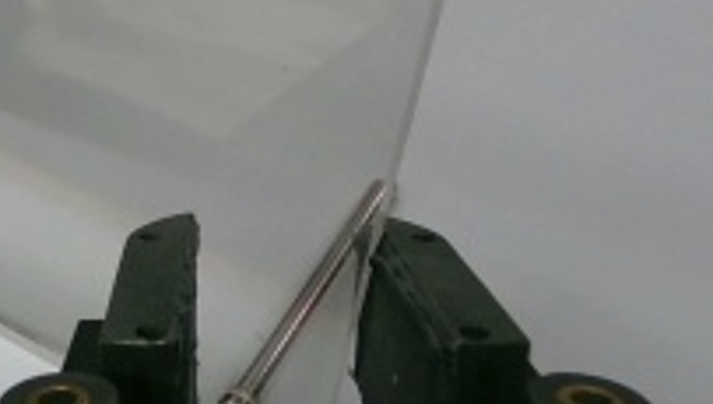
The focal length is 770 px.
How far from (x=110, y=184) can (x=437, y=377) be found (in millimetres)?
127

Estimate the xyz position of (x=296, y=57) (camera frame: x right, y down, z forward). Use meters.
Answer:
(-0.016, -0.038, 0.203)

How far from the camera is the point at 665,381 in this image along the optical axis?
0.509 ft

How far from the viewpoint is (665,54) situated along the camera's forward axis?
206mm

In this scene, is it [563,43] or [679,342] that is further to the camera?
[563,43]

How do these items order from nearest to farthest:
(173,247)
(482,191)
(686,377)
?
1. (173,247)
2. (686,377)
3. (482,191)

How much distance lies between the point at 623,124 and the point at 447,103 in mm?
40

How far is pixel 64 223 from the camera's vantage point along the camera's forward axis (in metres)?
0.17

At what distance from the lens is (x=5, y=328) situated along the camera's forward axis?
0.16 metres

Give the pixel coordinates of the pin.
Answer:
[317,289]

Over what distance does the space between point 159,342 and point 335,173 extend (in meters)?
0.11

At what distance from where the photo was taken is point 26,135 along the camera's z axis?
189 millimetres

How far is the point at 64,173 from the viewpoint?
0.18 m

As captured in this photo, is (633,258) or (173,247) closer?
(173,247)

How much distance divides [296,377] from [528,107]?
0.283 ft

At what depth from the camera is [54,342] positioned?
6.32 inches

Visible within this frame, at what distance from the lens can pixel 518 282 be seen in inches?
6.49

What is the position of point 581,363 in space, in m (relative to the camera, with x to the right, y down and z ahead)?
(0.042, 0.031, 0.155)
